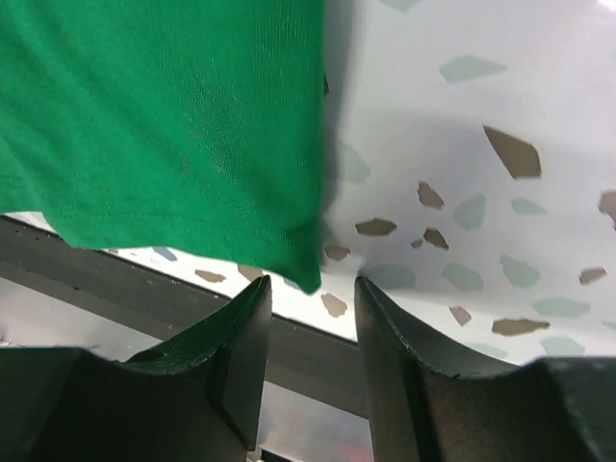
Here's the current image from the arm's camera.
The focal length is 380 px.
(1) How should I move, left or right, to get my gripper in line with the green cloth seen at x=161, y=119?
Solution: My answer: left.
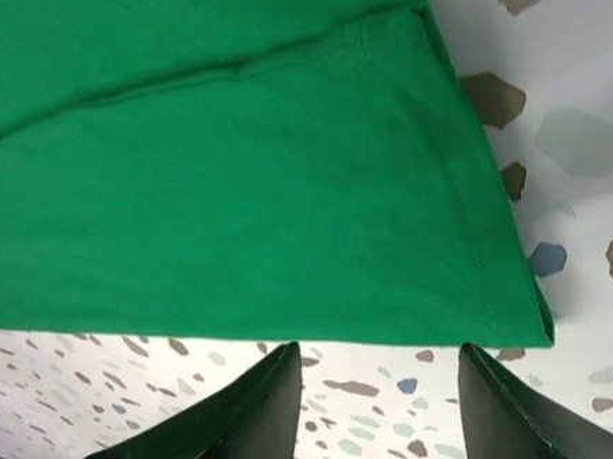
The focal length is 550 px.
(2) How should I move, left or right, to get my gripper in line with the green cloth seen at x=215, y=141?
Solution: My answer: left.
